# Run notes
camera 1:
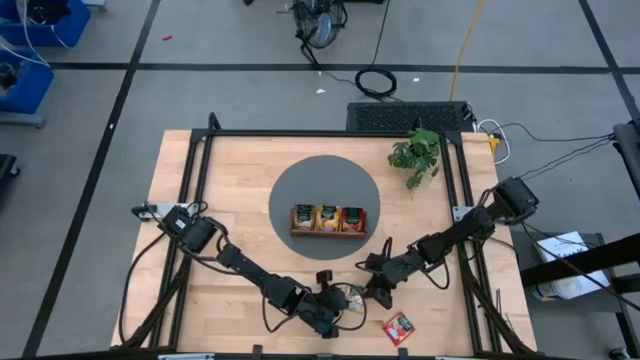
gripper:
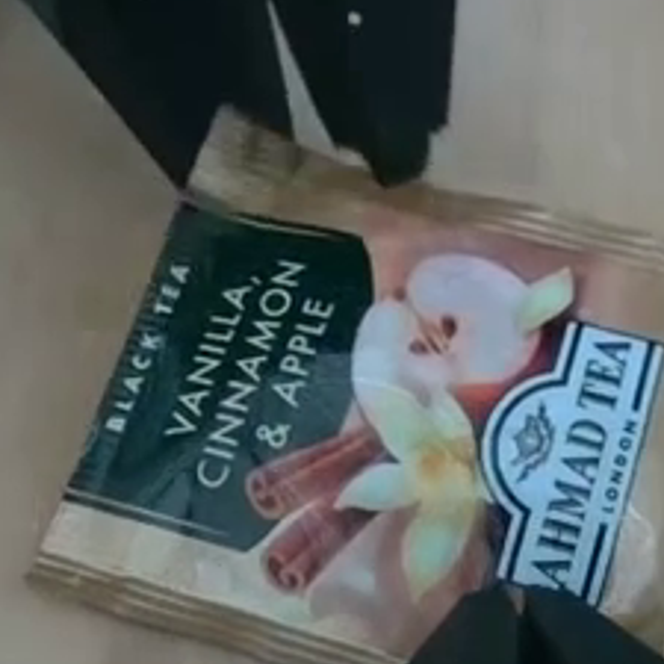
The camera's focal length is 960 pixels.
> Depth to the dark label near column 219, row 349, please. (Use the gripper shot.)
0.125 meters.
